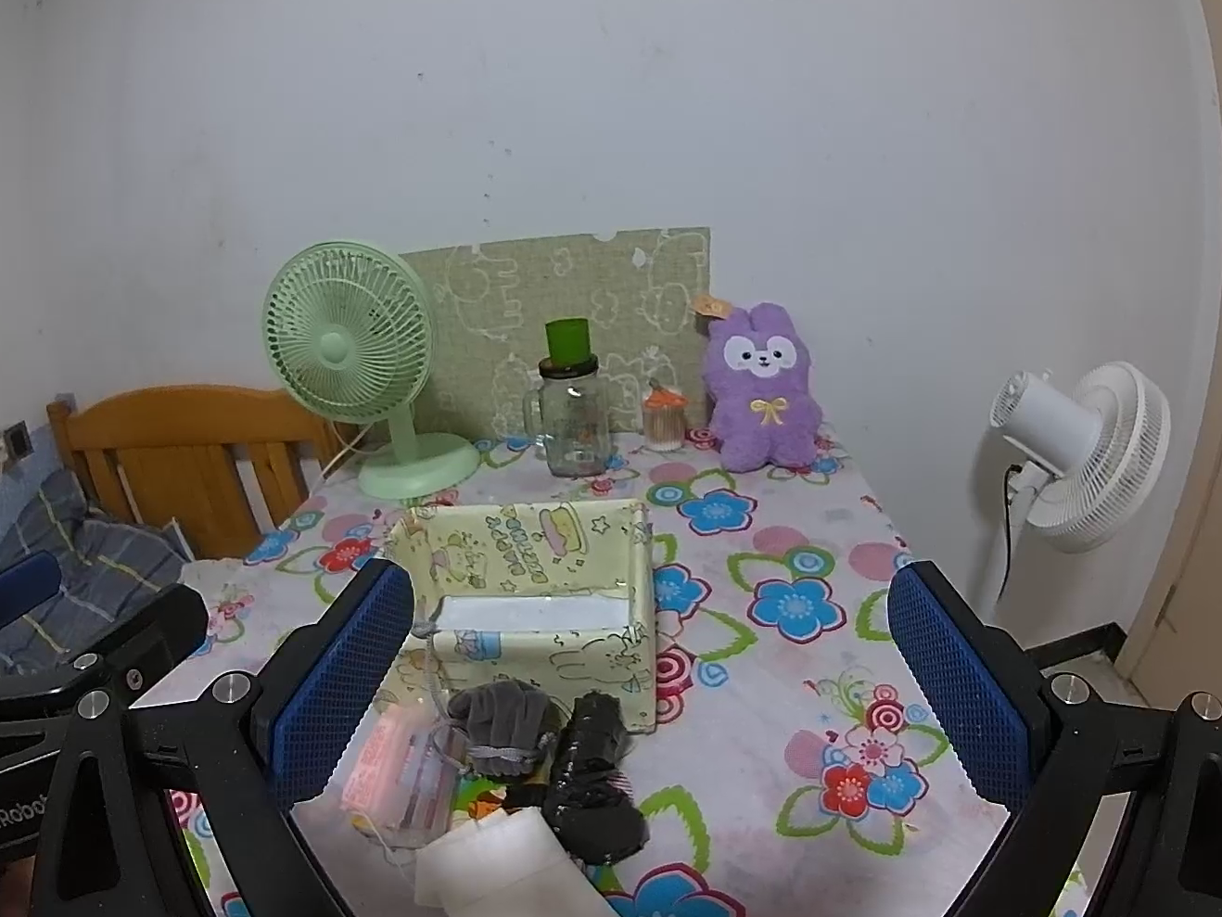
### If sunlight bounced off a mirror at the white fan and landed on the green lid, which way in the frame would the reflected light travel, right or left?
Left.

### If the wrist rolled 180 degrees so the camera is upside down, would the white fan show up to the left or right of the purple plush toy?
Left.

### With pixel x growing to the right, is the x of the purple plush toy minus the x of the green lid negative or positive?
Positive.

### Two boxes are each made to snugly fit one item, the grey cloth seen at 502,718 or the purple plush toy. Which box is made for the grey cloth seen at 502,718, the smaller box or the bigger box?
The smaller box.

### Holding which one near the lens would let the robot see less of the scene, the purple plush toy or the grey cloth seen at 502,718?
The purple plush toy.

